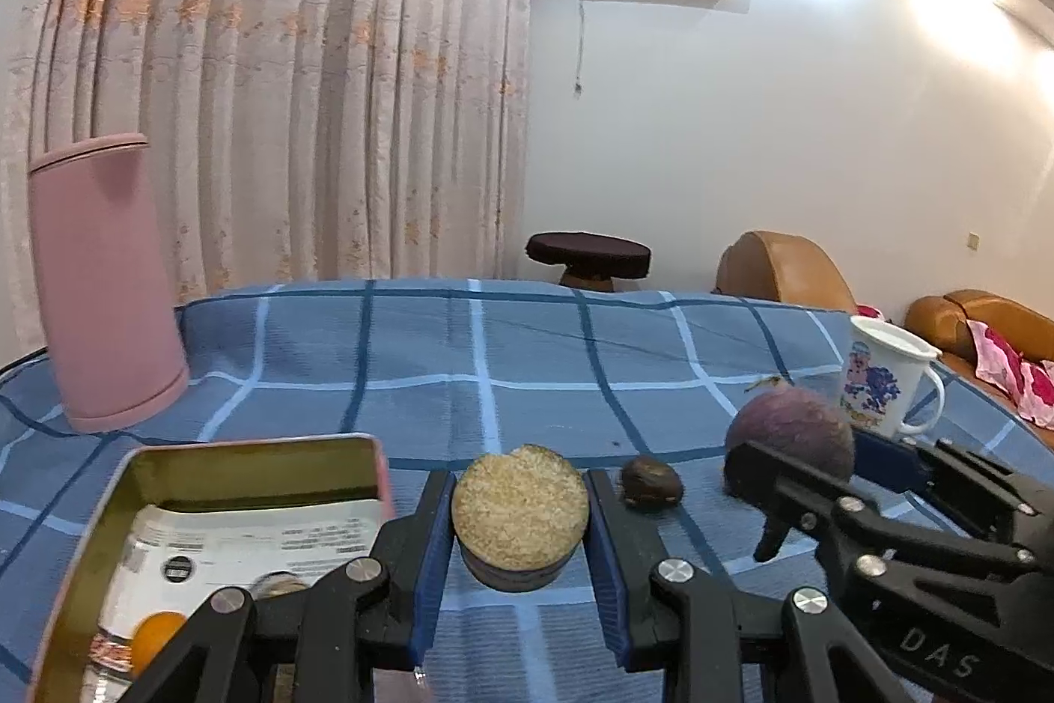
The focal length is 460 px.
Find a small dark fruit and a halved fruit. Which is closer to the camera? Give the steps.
Small dark fruit: pixel (652, 483), depth ≈ 24.3 cm
Halved fruit: pixel (521, 515), depth ≈ 10.2 cm
Depths: 10.2 < 24.3
Closer to the camera: halved fruit
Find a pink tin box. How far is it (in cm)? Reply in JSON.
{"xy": [135, 485], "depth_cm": 17.9}
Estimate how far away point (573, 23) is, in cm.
209.3
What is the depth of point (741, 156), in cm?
209.0
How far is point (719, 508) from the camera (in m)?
0.253
